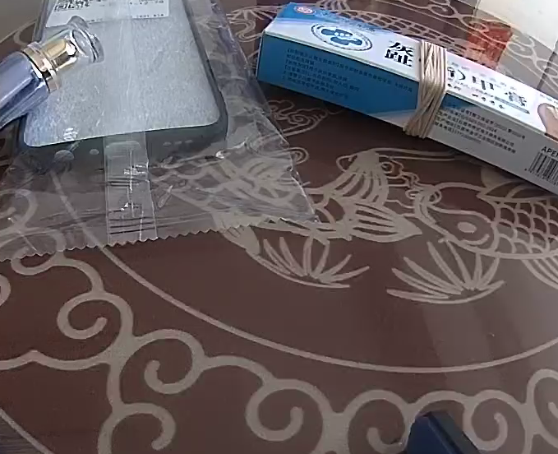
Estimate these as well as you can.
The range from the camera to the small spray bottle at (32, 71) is fifteen centimetres.
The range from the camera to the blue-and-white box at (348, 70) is eighteen centimetres.
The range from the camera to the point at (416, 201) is seventeen centimetres.
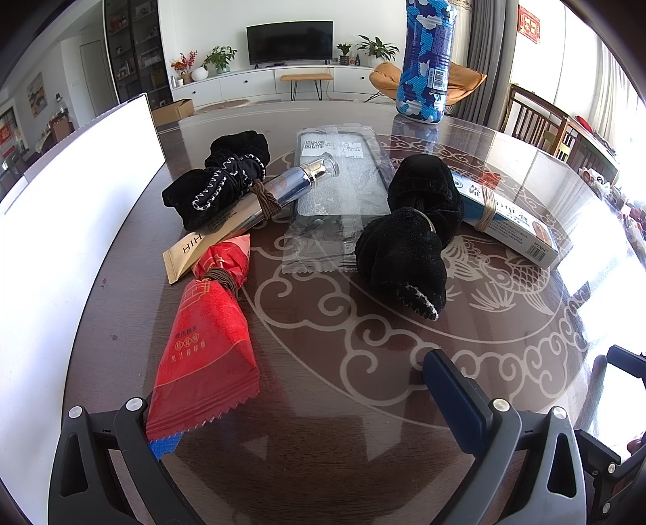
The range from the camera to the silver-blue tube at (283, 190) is fifteen centimetres.
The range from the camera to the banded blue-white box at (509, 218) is fifteen centimetres.
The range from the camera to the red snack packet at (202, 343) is seven centimetres.
